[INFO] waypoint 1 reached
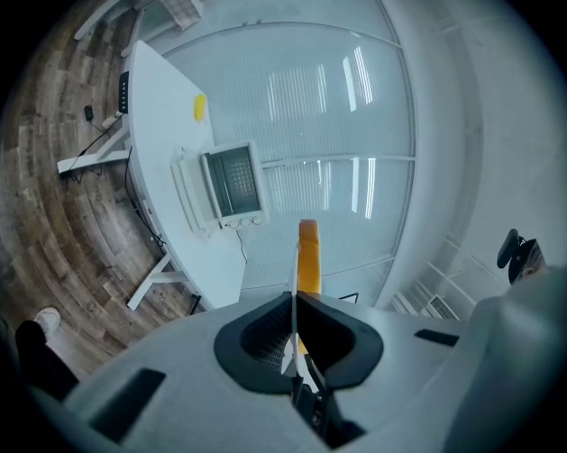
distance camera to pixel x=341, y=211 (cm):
102
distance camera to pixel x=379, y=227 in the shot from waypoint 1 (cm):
113
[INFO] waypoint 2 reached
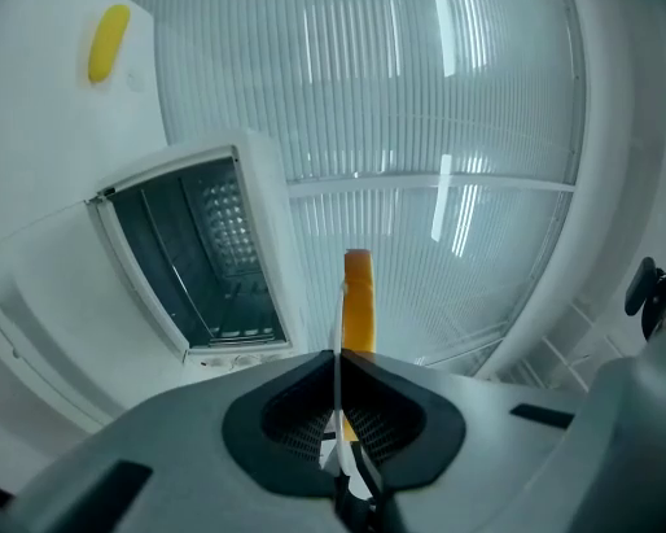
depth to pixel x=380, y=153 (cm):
43
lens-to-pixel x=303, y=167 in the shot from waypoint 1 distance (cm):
86
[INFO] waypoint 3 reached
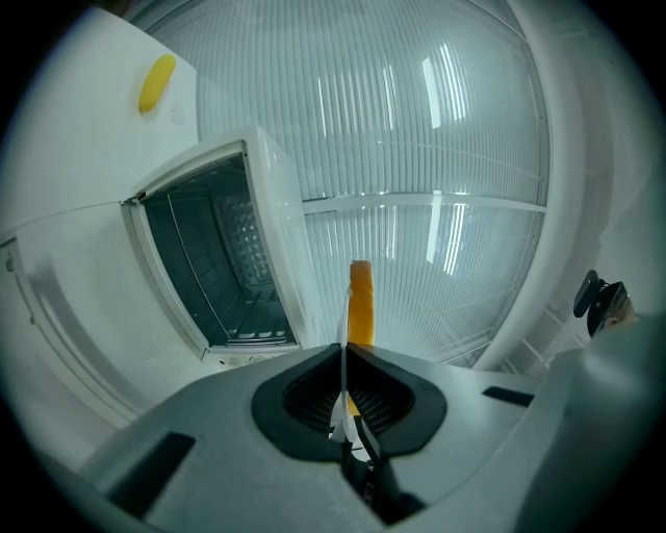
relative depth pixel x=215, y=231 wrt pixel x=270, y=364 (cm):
28
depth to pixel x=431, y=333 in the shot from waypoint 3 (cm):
75
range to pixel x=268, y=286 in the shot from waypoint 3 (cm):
48
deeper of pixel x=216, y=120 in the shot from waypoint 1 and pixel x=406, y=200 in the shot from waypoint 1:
pixel x=406, y=200 in the shot from waypoint 1
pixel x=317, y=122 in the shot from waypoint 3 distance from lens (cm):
32
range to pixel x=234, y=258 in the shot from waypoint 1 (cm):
85
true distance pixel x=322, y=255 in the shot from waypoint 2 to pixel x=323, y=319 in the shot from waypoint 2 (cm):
29
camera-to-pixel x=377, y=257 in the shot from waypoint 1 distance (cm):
130
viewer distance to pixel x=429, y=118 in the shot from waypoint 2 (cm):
39
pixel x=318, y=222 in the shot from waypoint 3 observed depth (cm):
45
